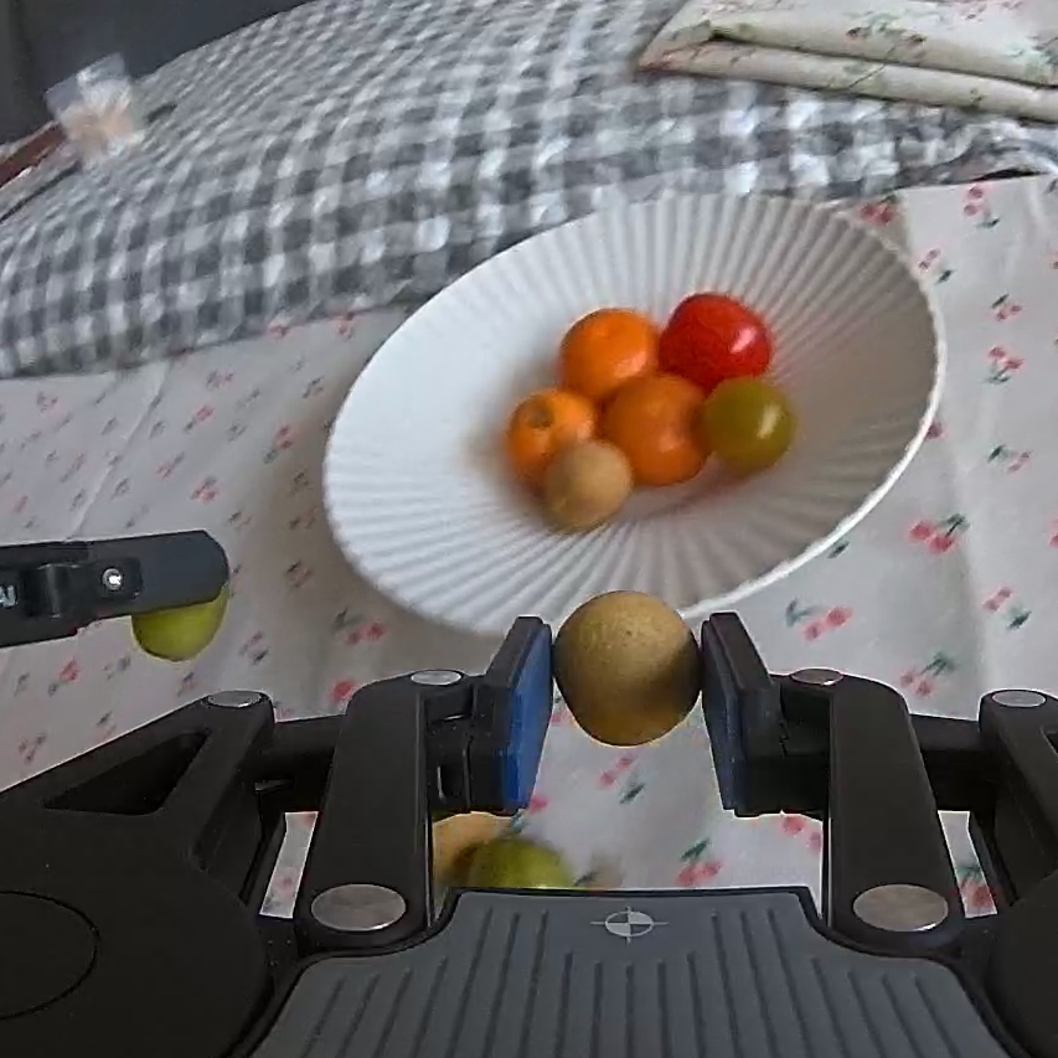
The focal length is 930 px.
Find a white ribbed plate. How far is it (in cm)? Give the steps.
Pixel: (427, 506)
Opposite edges: (356, 569), (909, 269)
Size in the image = sqrt((909 - 356)^2 + (569 - 269)^2) = 629 px
True size ≈ 21.0 cm
Distance = focal length * true size / size in the image = 930 * 21.0 / 629 = 31.0 cm
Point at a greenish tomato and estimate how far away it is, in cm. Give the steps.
Pixel: (743, 416)
Opposite edges: (713, 390), (780, 457)
Size in the image = sqrt((780 - 713)^2 + (457 - 390)^2) = 95 px
True size ≈ 3.0 cm
Distance = focal length * true size / size in the image = 930 * 3.0 / 95 = 29.4 cm
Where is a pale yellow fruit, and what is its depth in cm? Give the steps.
Pixel: (626, 656)
Opposite edges: (596, 598), (660, 735)
Size in the image = sqrt((660 - 596)^2 + (735 - 598)^2) = 151 px
True size ≈ 2.2 cm
Distance = focal length * true size / size in the image = 930 * 2.2 / 151 = 13.5 cm
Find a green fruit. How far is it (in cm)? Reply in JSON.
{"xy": [502, 863], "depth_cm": 21.1}
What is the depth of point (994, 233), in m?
0.354
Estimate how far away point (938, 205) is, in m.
0.363
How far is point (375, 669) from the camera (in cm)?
29.7
